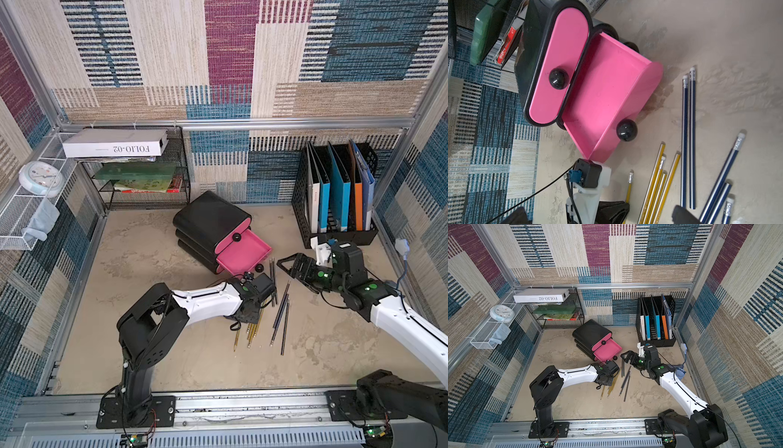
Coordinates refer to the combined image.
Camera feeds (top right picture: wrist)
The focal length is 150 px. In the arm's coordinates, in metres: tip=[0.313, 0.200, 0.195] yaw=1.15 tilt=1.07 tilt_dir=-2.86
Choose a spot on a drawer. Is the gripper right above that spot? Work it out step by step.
Drawer: pixel (650, 89)
Spot straight below the gripper: (702, 195)
Error right in the image ≈ -0.024 m
Error up in the image ≈ 0.134 m
Image right, in the arm's axes = (cos(yaw), sin(yaw)) = (cos(1.15), sin(1.15)) = (0.408, 0.913)
Image up, in the arm's axes = (-sin(yaw), cos(yaw)) = (-0.913, 0.408)
Move = error right × image right + error up × image up = -0.024 × (0.408, 0.913) + 0.134 × (-0.913, 0.408) = (-0.132, 0.033) m
Target = tip + move = (0.313, 0.200) + (-0.132, 0.033) = (0.181, 0.233) m
Distance to move = √((-0.132)² + 0.033²) = 0.136 m
Lined up (within 0.02 m)? 0.136 ≥ 0.02, so no
